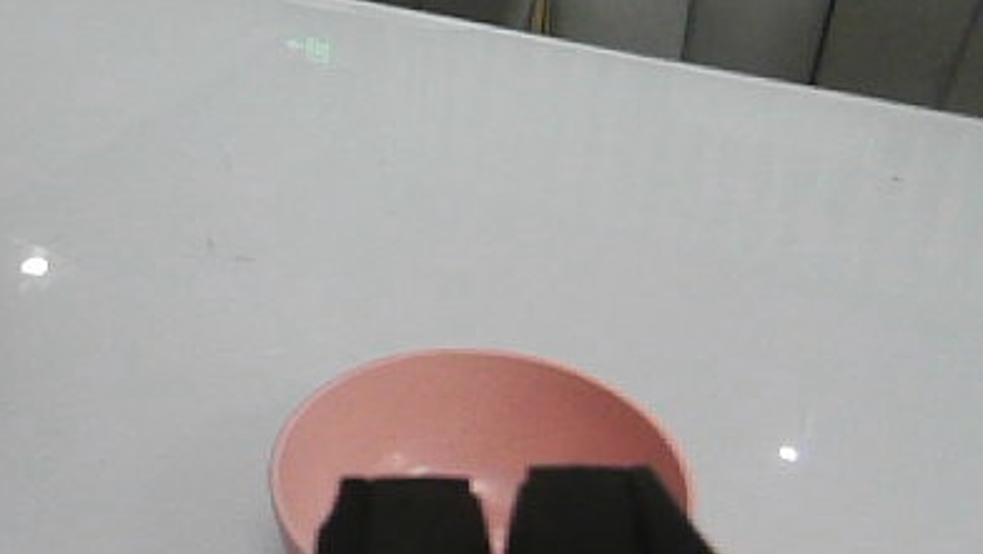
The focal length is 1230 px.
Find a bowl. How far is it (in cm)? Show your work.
Location: (482, 447)
Edge pixels: (274, 453), (686, 463)
Size in pixels = sqrt((686 - 274)**2 + (463 - 453)**2) = 412 px
Actual size ~ 13.6 cm
Depth = focal length * actual size / size in pixels = 1230 * 13.6 / 412 = 40.6 cm
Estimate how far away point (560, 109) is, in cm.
80.9
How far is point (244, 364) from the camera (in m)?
0.531
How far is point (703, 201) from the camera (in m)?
0.705
